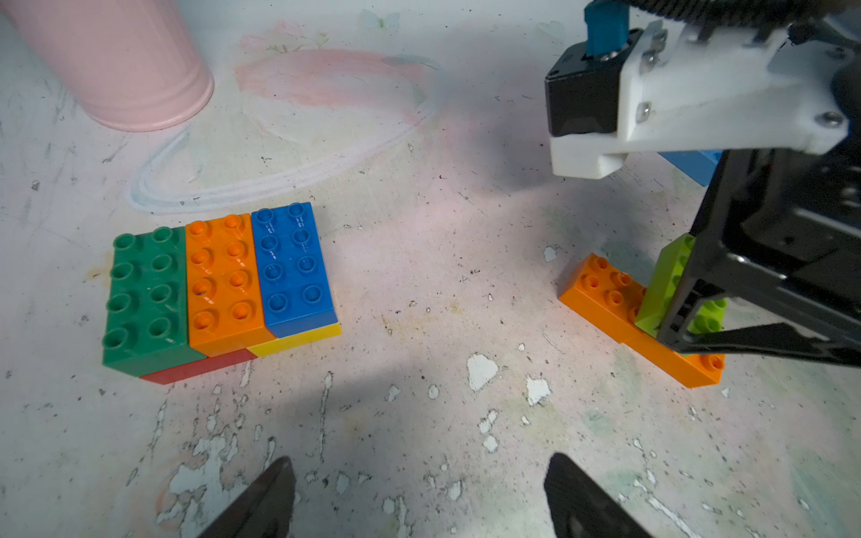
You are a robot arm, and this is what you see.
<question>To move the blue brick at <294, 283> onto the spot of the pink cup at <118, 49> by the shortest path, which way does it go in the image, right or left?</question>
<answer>left</answer>
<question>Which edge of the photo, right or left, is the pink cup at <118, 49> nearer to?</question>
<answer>left</answer>
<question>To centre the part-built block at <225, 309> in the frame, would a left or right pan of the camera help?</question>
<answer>left</answer>
